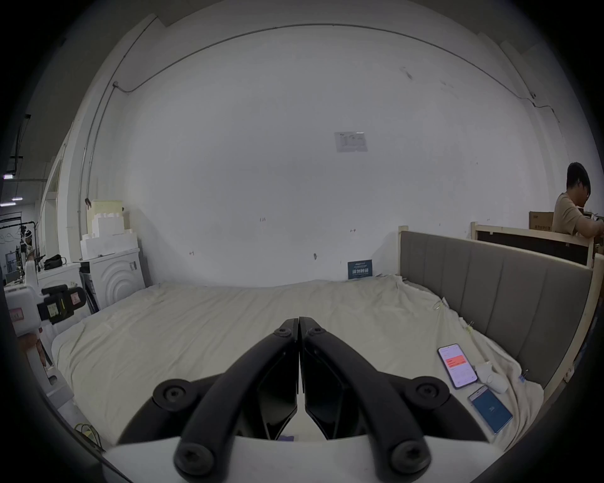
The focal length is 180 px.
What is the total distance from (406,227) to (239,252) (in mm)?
1179

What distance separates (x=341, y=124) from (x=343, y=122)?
2.3 centimetres

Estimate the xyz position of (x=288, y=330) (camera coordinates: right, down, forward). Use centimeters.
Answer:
(-0.7, 4.7, 8.8)

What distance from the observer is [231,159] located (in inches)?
45.78

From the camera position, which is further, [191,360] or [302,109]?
[302,109]

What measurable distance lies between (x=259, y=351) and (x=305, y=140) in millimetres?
1305

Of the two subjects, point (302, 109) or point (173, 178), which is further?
point (173, 178)

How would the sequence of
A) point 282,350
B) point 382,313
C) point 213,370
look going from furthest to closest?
point 382,313 → point 213,370 → point 282,350

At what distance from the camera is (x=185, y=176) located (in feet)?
3.91

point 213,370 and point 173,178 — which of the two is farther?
point 173,178

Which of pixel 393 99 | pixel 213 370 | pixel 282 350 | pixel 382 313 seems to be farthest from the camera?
pixel 393 99

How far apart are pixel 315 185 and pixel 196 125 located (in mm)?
1163

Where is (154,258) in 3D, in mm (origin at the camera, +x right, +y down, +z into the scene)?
(-1376, 149, 1297)

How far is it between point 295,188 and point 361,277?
77.3cm

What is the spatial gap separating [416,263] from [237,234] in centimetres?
116.9

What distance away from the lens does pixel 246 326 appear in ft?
2.21

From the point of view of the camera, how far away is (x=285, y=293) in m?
1.02

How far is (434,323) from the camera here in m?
0.49

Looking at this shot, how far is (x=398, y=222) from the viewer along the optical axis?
115.8cm

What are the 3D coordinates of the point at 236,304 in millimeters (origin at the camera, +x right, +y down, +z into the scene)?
(-360, 341, 902)

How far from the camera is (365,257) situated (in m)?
1.20

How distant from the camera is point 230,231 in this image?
1.22m

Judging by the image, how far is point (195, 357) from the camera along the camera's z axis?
0.46 meters
